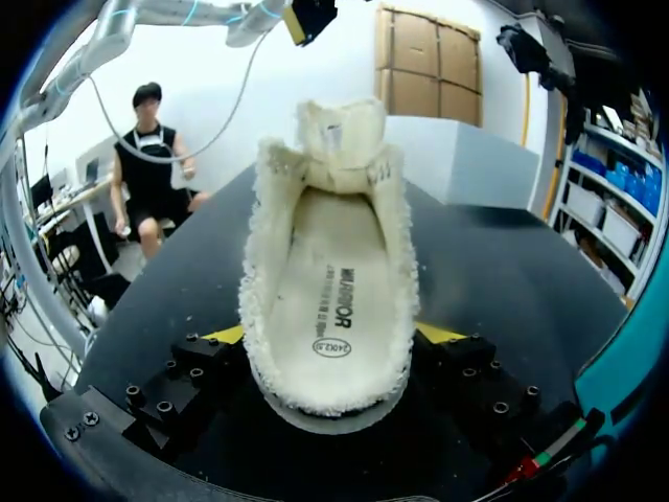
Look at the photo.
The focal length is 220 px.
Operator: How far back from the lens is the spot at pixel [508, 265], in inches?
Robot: About 7.6 in.
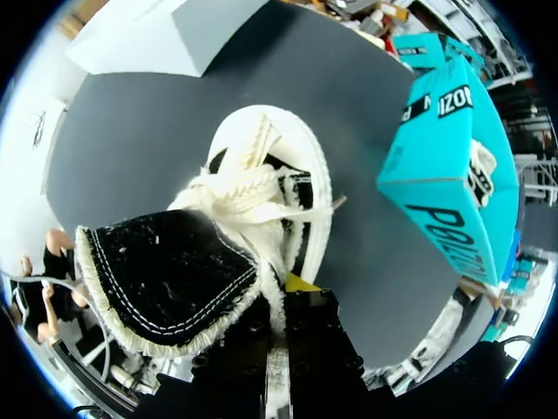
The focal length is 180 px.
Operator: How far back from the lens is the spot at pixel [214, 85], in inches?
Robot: About 8.8 in.
